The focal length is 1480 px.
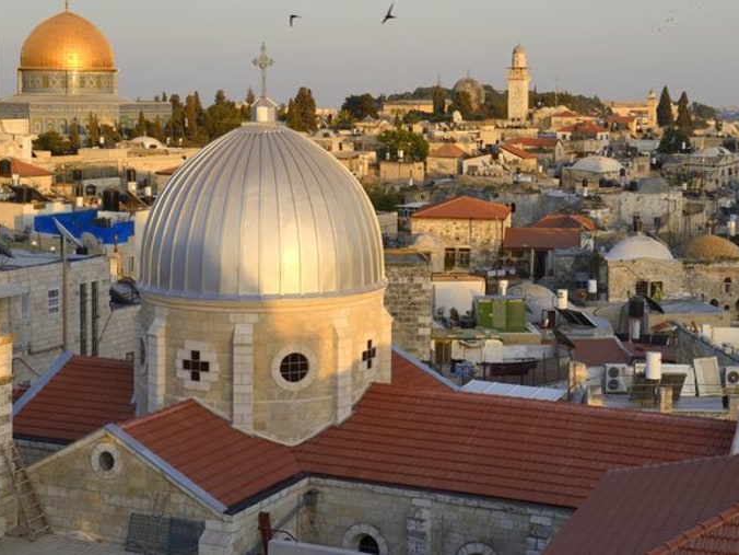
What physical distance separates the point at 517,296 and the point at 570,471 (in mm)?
22742

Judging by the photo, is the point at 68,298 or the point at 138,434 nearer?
the point at 138,434

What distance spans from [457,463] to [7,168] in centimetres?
5455

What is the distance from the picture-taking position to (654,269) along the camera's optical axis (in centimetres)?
5225

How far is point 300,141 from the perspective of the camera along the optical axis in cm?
2414

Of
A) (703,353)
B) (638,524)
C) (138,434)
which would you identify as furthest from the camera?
(703,353)

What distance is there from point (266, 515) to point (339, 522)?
161 centimetres

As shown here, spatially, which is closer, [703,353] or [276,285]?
[276,285]

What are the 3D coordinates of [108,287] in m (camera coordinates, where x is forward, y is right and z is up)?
(39.57, -6.98, -0.26)

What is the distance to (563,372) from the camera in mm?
35170

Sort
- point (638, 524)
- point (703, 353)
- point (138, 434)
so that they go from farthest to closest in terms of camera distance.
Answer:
point (703, 353) → point (138, 434) → point (638, 524)

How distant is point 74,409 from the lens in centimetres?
2472

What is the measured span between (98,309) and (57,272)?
7.41 feet

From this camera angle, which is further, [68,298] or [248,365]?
[68,298]

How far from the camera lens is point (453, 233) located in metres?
65.3

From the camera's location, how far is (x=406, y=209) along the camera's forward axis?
7719 centimetres

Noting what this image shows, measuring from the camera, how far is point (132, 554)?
21.1m

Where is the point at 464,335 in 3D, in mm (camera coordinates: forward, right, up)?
(37007, 2365, -1449)

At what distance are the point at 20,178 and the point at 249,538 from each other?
5253 centimetres

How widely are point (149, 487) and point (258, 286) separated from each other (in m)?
3.61

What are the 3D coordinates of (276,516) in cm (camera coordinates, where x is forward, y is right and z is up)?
(2161, -137, -348)

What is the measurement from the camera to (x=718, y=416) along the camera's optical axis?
27629 mm

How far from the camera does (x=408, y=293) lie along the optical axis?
34784 millimetres
